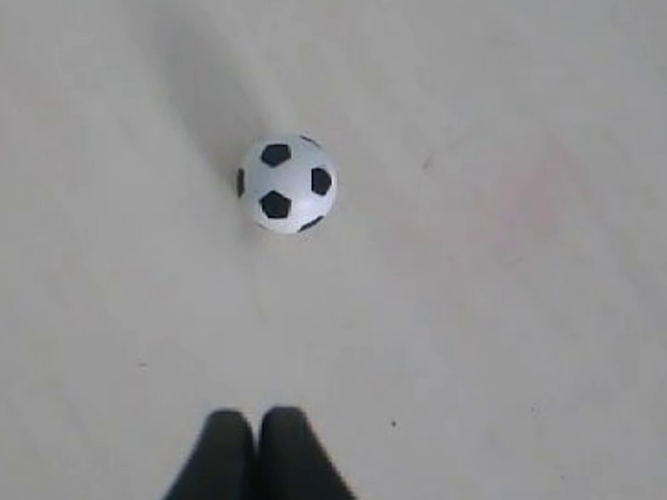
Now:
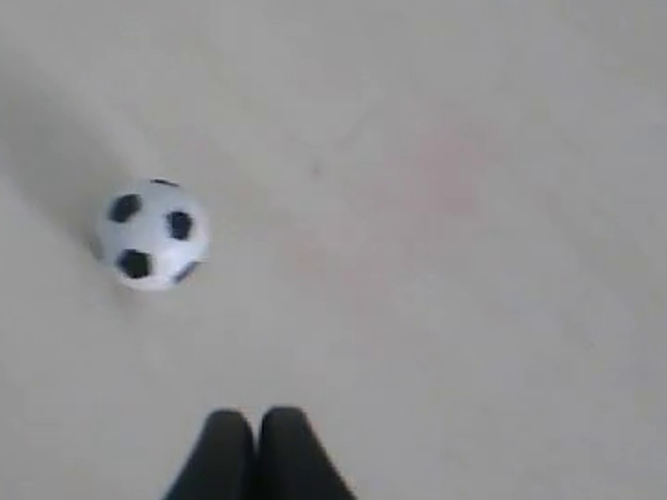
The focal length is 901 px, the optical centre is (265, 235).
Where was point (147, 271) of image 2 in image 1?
[284, 215]
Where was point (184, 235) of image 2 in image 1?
[321, 189]
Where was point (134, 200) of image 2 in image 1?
[286, 149]
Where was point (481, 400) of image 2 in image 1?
[531, 397]
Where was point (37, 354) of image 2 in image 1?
[170, 264]
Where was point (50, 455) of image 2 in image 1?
[166, 352]
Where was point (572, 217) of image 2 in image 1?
[641, 260]
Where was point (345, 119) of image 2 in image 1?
[464, 127]
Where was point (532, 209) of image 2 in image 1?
[608, 245]
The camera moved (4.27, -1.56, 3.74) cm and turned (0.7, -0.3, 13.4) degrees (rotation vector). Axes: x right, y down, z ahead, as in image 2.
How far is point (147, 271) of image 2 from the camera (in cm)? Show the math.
Same point in image 1: (284, 215)
Lens distortion: small
Without the rotation = (284, 215) rotated by (-0.7, 0.3, -13.4) degrees = (285, 222)
Parallax in x = 285 - 147 = 138 px
Pixels from centre = 285 - 265 = 20 px
Depth = (focal length * move right - pixels from centre * move ahead) / parallax = (901 * 4.27 - 20 * 3.74) / 138 = (3847.27 - 74.8) / 138 = 3772.47 / 138 = 27.3 cm
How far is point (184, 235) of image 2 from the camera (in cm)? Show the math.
Same point in image 1: (321, 189)
Lens distortion: small
Without the rotation = (321, 189) rotated by (-0.7, 0.3, -13.4) degrees = (315, 188)
Parallax in x = 315 - 184 = 131 px
Pixels from centre = 315 - 265 = 50 px
Depth = (focal length * move right - pixels from centre * move ahead) / parallax = (901 * 4.27 - 50 * 3.74) / 131 = (3847.27 - 187) / 131 = 3660.27 / 131 = 27.9 cm
